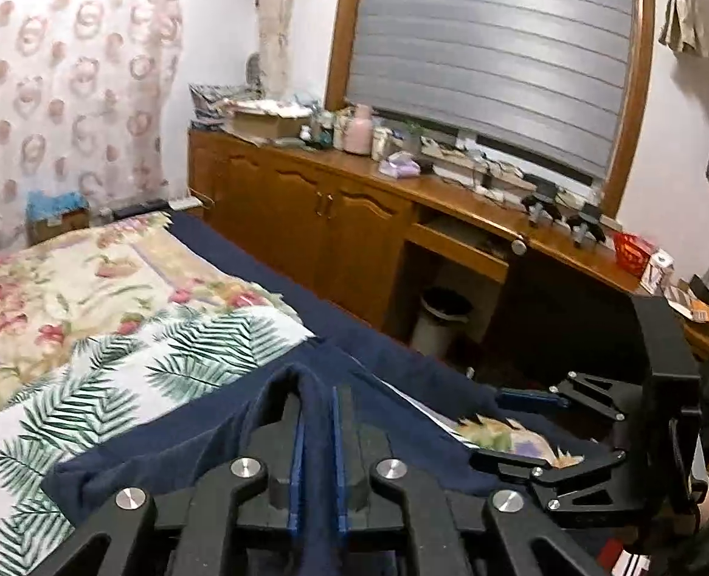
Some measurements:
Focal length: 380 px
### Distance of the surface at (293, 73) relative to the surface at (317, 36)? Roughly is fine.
1 ft

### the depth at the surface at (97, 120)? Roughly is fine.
5 ft

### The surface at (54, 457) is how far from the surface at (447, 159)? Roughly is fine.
5 ft

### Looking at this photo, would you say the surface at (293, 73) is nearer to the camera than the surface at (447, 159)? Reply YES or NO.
NO

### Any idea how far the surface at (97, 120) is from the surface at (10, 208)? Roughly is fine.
2 ft

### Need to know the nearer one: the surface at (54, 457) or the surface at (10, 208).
the surface at (54, 457)

